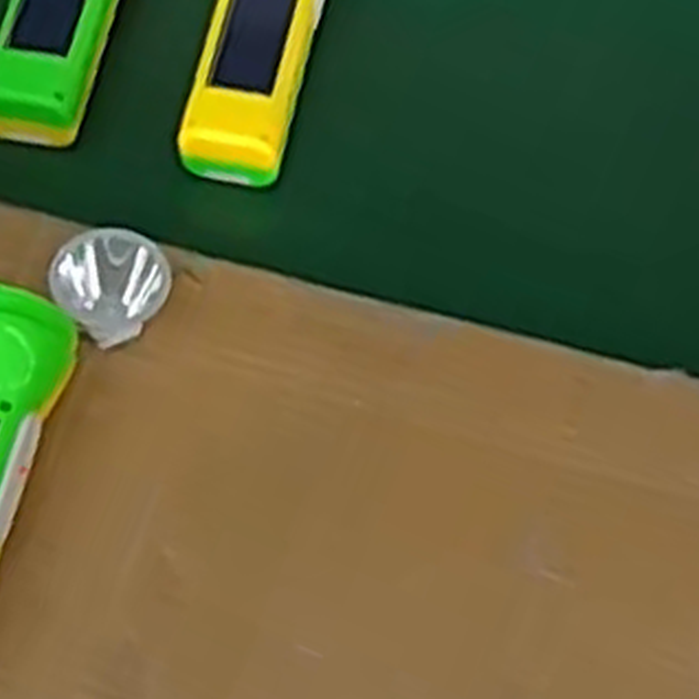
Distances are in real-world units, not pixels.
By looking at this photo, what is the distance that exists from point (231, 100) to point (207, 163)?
2.8 cm

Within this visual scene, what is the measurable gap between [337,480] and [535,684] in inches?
3.90

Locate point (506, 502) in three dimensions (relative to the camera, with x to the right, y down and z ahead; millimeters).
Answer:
(56, 55, 491)

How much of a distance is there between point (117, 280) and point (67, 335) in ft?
0.121

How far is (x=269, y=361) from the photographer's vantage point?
1.710 ft

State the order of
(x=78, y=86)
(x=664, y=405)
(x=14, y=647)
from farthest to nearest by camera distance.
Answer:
(x=78, y=86) > (x=664, y=405) > (x=14, y=647)

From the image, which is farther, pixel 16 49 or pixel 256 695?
pixel 16 49

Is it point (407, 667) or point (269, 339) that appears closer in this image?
point (407, 667)

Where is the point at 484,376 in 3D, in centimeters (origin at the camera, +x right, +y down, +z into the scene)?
(5.1, 1.0, 51.3)

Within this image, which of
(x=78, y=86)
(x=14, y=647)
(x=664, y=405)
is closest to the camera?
(x=14, y=647)

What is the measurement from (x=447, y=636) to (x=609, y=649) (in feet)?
0.180

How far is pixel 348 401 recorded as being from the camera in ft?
1.683

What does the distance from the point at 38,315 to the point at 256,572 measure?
0.120 meters

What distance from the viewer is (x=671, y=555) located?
0.481m

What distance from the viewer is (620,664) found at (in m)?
0.466

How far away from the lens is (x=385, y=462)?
19.65 inches

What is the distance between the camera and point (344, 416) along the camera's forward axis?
0.509 meters

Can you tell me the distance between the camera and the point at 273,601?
472mm

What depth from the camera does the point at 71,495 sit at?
48.3cm

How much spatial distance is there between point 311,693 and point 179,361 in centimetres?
13.7

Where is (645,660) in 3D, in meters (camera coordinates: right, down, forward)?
(0.100, 0.105, 0.467)

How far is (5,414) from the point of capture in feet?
1.502
